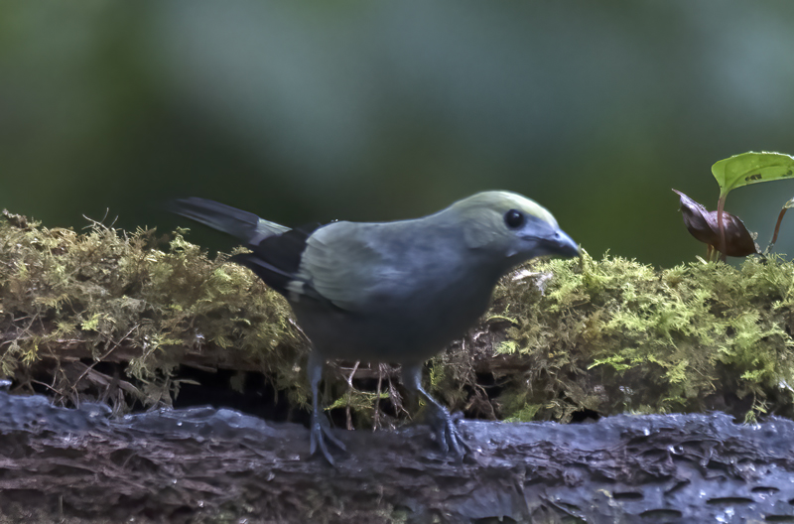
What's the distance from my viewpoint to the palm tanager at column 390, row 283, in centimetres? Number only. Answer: 27.2
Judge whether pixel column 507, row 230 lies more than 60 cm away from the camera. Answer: Nope
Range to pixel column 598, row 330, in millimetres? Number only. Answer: 360
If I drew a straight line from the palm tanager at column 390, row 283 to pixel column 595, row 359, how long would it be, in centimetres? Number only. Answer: 14.0
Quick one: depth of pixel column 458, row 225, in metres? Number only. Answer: 0.278
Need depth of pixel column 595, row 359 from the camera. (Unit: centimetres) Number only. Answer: 35.6
